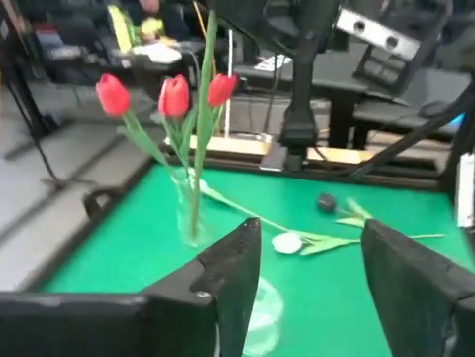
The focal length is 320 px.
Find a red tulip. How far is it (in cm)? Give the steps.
Location: (113, 94)
Edges: (101, 104), (123, 86)
Span in the image = √((123 - 101)² + (104 - 86)²) = 28 px
True span ≈ 3.4 cm
Depth = focal length · true span / span in the image = 320 · 3.4 / 28 = 38.9 cm
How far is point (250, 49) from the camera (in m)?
1.08
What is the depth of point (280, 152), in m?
0.84
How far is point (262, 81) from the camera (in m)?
1.05
